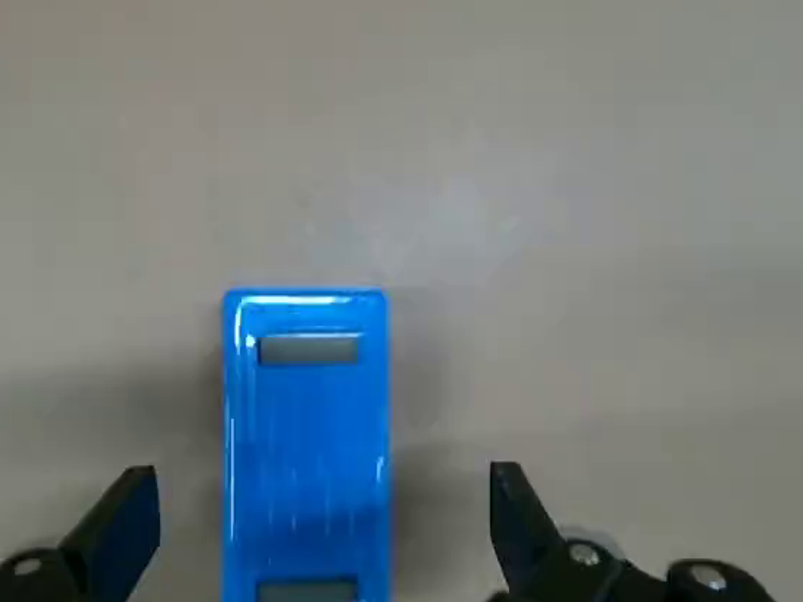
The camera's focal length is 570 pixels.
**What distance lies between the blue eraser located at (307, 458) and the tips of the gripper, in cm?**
1.5 cm.

